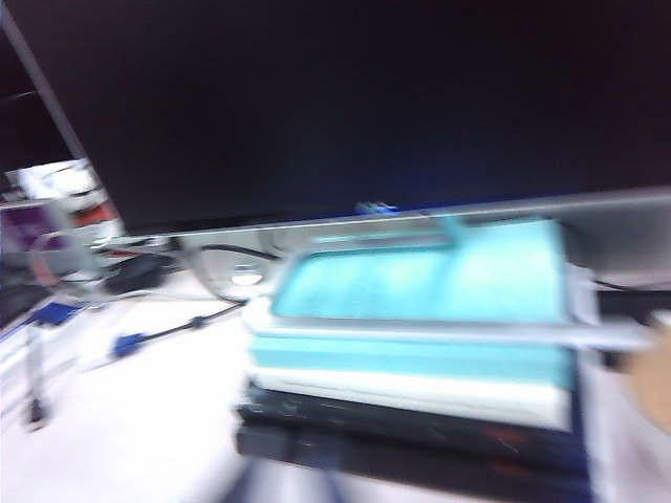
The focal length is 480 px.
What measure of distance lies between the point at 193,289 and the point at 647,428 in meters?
0.59

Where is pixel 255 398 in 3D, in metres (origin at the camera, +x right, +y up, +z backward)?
(-0.078, -0.135, -0.432)

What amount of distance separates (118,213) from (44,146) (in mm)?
493

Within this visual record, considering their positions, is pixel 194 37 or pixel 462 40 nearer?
pixel 462 40

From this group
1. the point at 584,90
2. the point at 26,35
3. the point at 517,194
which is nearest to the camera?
the point at 584,90

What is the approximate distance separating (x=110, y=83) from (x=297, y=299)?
24.2 centimetres

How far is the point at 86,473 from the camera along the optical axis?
469 millimetres

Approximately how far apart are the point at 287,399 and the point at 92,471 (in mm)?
220

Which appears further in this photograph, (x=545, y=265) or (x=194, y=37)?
(x=545, y=265)

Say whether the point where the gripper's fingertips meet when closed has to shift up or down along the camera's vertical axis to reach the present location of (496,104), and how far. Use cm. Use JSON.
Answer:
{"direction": "up", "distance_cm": 13.1}

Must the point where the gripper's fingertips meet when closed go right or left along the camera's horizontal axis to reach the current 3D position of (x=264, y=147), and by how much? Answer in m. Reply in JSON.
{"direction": "left", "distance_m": 0.051}

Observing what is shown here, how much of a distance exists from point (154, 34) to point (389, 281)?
0.912 ft

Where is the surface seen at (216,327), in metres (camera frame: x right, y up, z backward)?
(-0.166, -0.103, -0.634)

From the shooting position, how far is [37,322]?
719 mm

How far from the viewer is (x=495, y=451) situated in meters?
0.34

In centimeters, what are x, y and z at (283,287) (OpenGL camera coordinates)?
(-5.9, -3.8, -48.2)

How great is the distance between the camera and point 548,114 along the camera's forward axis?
30.2 centimetres

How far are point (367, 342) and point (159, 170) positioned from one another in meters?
0.23

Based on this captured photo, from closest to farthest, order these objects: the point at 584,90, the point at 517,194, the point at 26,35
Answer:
1. the point at 584,90
2. the point at 517,194
3. the point at 26,35

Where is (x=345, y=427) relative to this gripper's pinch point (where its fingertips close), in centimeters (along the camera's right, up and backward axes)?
(1.2, -10.7, -29.4)

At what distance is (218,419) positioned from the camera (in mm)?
490

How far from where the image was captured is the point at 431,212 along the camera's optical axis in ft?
1.19

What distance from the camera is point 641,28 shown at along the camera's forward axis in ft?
0.86

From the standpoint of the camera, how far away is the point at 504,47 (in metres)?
0.29

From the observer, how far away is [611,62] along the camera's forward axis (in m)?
0.28

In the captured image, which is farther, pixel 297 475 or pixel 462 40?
pixel 297 475

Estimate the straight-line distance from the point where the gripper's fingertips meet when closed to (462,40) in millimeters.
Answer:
269
